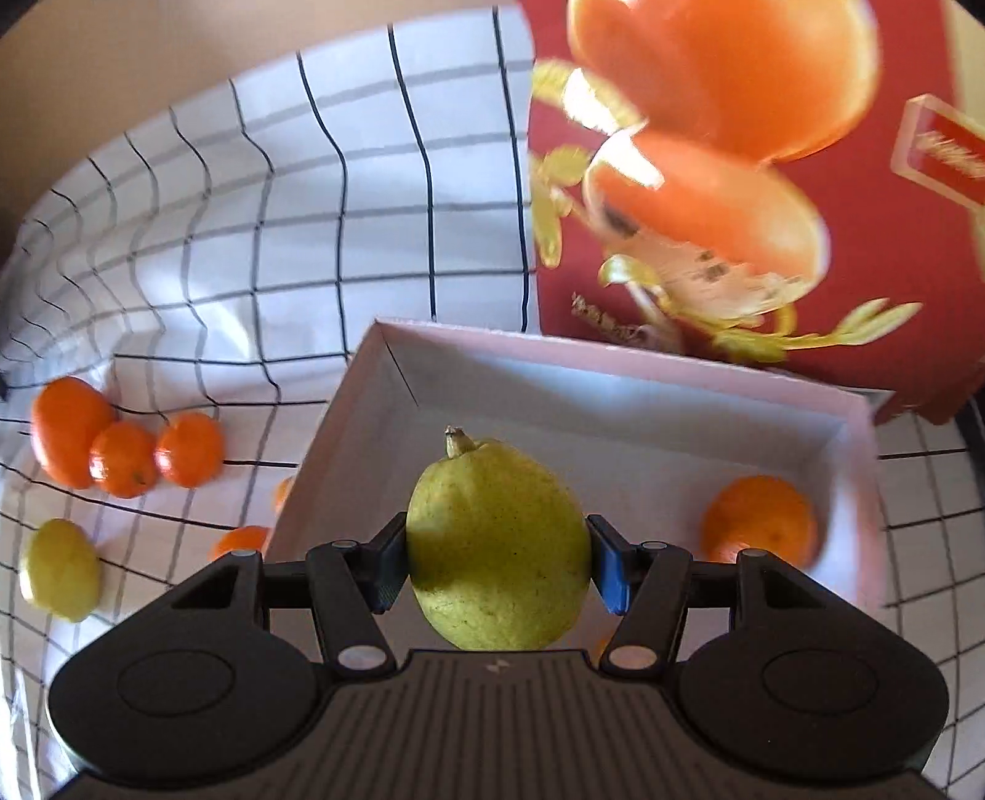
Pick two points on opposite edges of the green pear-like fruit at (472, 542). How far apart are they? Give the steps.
Real span ≈ 4.9 cm
Edges: (406, 521), (588, 579)
Span in the image = √((588 − 406)² + (579 − 521)²) = 191 px
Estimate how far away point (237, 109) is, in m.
0.177
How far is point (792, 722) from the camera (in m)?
0.039
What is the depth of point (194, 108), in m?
0.172
